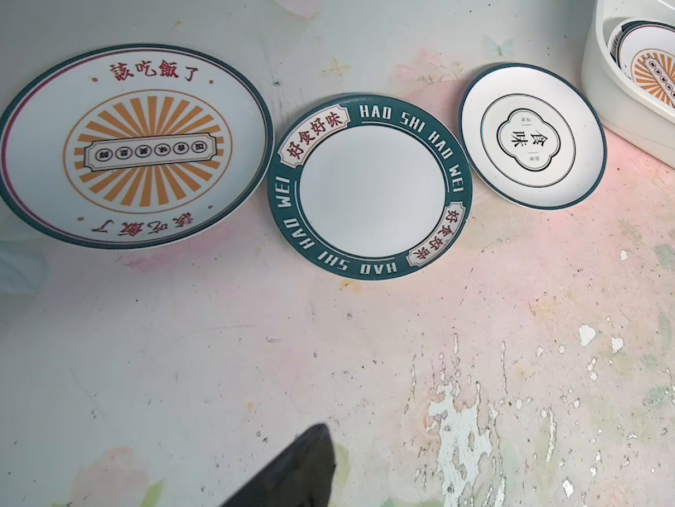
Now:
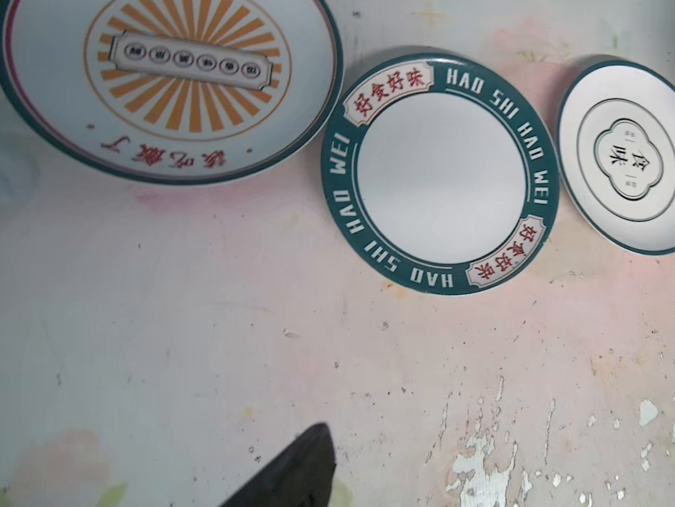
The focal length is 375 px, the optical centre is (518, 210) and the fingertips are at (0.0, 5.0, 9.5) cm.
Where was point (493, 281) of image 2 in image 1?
[430, 259]
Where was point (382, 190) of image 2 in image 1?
[324, 211]
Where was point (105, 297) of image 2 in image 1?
[117, 344]
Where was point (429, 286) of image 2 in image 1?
[377, 274]
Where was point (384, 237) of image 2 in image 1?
[332, 246]
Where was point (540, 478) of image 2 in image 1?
[504, 405]
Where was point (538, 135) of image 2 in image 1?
[445, 139]
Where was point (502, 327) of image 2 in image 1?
[448, 295]
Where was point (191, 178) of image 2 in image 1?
[167, 237]
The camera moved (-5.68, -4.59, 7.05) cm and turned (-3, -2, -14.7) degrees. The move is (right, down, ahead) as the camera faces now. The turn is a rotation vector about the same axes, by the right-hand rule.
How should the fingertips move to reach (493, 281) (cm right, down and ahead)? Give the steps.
Match in image 1: (430, 259)
Lens distortion: small
With the camera's turn undone = (430, 259) rotated by (3, 2, 14.7) degrees = (437, 217)
Shift in y = 217 − 281 = -64 px
Pixels from centre = 217 − 210 = 7 px
Depth = (focal length × move down − pixels from centre × move ahead) / shift = (375 × (-4.59) − 7 × 7.05) / (-64) = (-1721.25 − 49.35) / (-64) = -1770.6 / (-64) = 27.7 cm
Right of the camera ≈ -1.8 cm
Down from the camera ≈ 4.8 cm
Offset = (right, down, depth) − fingertips = (-1.8, 4.8, 27.7) − (0.0, 5.0, 9.5) = (-1.8, -0.2, 18.2) cm
Between the fingers? no
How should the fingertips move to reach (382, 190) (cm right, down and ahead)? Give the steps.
Match in image 1: (324, 211)
Lens distortion: small
With the camera's turn undone = (324, 211) rotated by (3, 2, 14.7) degrees = (348, 145)
Shift in y = 145 − 190 = -45 px
Pixels from centre = 145 − 210 = -65 px
Depth = (focal length × move down − pixels from centre × move ahead) / shift = (375 × (-4.59) − (-65) × 7.05) / (-45) = (-1721.25 − (-458.25)) / (-45) = -1263 / (-45) = 28.1 cm
Right of the camera = (x − centre x) × depth / focal length = (382 − 518) × 28.1 / 375 = -10.2 cm
Down from the camera = (y − centre y) × depth / focal length = (190 − 210) × 28.1 / 375 = -1.5 cm
Offset = (right, down, depth) − fingertips = (-10.2, -1.5, 28.1) − (0.0, 5.0, 9.5) = (-10.2, -6.5, 18.6) cm
Between the fingers? no
